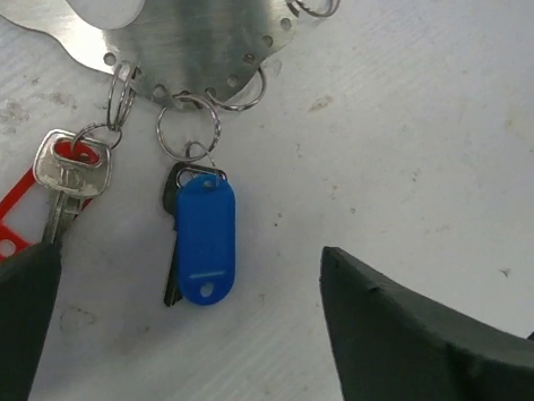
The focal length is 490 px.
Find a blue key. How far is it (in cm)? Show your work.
Position in the image: (205, 214)
Opposite edges: (205, 175), (205, 305)
Span in the image = 305 - 175 = 130 px
Actual span ~ 4.8 cm
Distance = focal length * actual span / span in the image = 490 * 4.8 / 130 = 18.1 cm
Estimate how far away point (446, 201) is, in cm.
21.3
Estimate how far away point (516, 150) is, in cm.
22.1
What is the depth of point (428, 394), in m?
0.077
